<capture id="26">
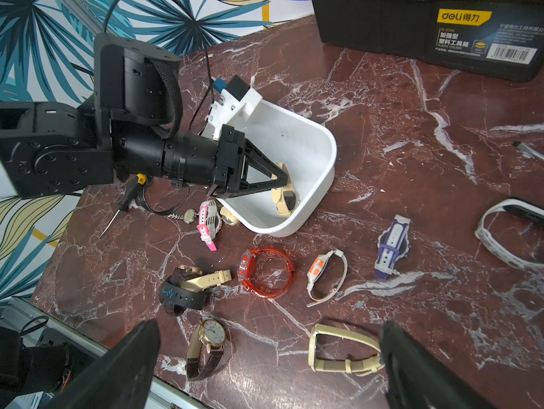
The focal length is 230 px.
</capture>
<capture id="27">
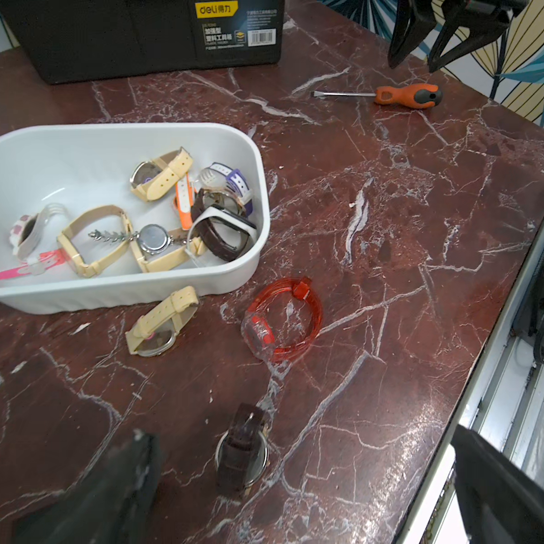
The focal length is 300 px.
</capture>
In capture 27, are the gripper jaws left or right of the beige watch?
right
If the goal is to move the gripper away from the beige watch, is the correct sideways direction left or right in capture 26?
left
